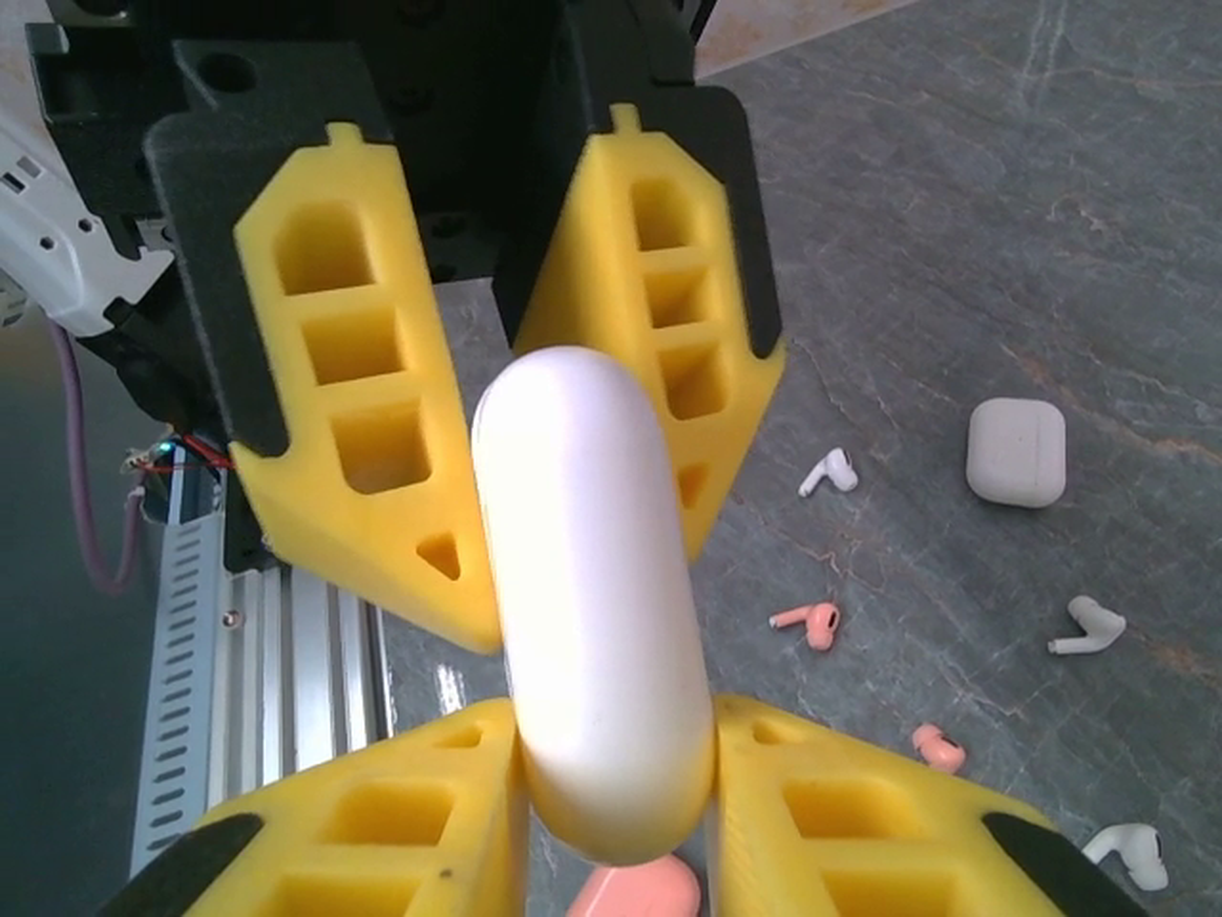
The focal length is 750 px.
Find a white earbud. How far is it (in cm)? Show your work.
Location: (1138, 845)
Endpoints: (1125, 866), (1148, 826)
Size in pixels = √((1148 - 1125)² + (866 - 826)²) = 46 px
Real size ≈ 1.7 cm
Distance = focal length × real size / size in pixels = 750 × 1.7 / 46 = 27.7 cm
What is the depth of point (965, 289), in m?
0.456
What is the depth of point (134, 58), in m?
0.100
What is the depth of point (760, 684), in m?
0.355
